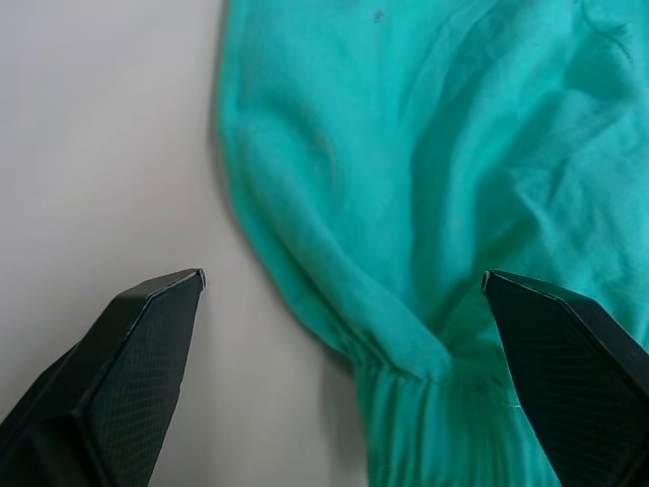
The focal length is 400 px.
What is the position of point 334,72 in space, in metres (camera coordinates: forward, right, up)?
(0.114, 0.002, 0.047)

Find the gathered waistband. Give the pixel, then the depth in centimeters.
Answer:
(436, 416), 9.0 centimeters

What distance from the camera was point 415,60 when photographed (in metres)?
0.134

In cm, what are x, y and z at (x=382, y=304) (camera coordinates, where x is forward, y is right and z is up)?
(9.5, 1.3, -1.6)

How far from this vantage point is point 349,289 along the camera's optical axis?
9.4 cm

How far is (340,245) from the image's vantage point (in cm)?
10.1

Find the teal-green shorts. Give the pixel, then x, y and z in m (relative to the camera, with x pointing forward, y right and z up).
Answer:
(446,151), at (0.120, 0.036, 0.026)

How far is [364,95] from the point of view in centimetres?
11.9

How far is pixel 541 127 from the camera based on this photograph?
12.7cm

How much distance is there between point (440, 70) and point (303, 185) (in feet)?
0.229

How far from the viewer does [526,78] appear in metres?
0.133

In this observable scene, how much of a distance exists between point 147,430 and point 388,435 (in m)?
0.051

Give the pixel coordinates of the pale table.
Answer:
(102, 131)

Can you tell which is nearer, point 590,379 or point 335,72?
point 590,379

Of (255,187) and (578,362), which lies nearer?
(578,362)

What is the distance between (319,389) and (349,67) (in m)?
0.092

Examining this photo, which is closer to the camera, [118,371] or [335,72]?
[118,371]

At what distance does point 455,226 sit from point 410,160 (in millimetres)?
25

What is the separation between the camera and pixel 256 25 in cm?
11.5

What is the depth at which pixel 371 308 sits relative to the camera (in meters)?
0.094
